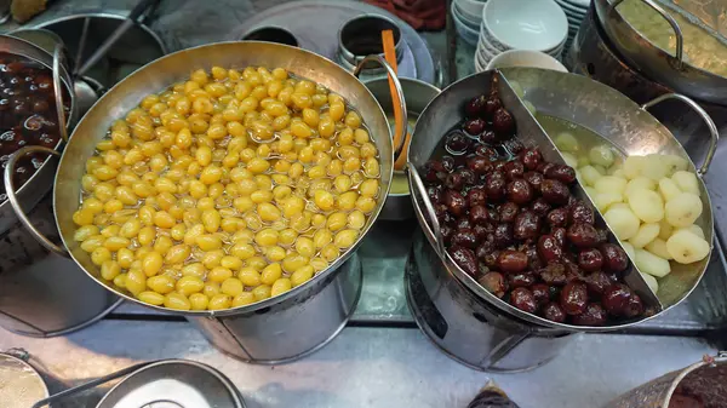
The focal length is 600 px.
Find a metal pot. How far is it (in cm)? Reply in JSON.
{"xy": [578, 111], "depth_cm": 75.1}
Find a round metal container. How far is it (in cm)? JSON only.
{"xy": [473, 320], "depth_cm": 66.6}
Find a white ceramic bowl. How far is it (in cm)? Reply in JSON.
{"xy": [526, 61], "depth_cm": 80.9}
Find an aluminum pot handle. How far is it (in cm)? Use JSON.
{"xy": [398, 93], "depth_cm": 62.4}
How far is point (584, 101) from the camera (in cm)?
74.1
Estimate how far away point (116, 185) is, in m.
0.688
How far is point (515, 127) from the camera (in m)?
0.730
